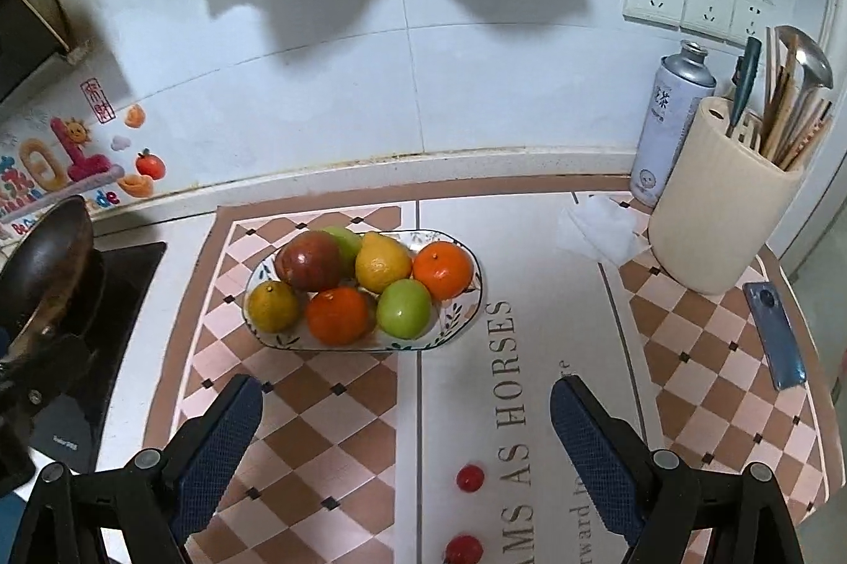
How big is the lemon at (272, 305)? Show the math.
Real size ≈ 5.6 cm
Edges: (261, 283), (284, 329)
Apparent size = √((284 - 261)² + (329 - 283)²) = 51 px
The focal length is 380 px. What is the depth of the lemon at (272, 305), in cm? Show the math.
Distance from the camera = focal length · real size / apparent size = 380 · 5.6 / 51 = 41.7 cm
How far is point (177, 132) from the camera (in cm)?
47.8
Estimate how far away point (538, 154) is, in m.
0.513
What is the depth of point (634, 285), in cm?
40.9
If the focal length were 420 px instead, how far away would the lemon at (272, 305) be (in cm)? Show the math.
Distance from the camera = focal length · real size / apparent size = 420 · 5.6 / 51 = 46.1 cm
